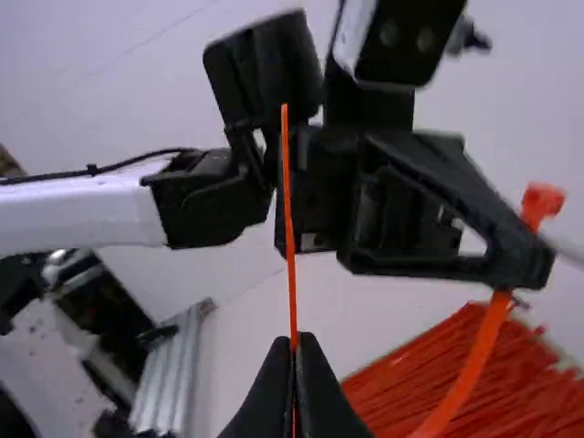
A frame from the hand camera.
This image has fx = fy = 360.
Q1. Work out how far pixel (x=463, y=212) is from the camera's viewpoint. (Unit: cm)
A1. 12.5 cm

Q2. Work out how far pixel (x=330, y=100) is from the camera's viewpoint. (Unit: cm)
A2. 17.4 cm

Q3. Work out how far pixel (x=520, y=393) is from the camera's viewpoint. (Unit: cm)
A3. 40.3 cm

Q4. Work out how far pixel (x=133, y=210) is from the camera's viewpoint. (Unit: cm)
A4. 25.7 cm

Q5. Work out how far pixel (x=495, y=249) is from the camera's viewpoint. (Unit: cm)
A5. 11.6 cm

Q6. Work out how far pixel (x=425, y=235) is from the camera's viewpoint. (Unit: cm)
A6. 16.3 cm

